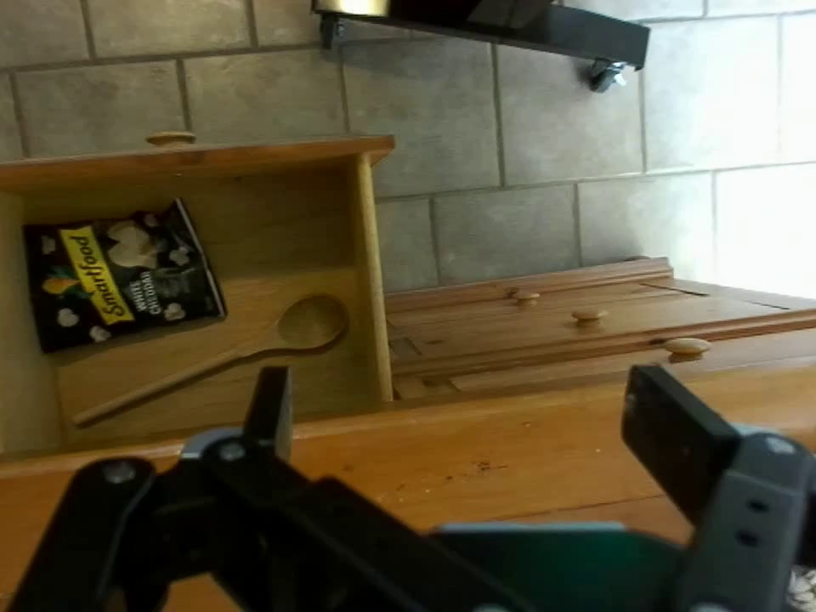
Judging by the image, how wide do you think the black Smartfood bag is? That'd be about 11.0cm.
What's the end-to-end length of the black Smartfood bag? Around 16.4cm, longest side.
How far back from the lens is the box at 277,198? About 63.1cm from the camera.
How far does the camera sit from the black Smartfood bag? 59.6cm from the camera.
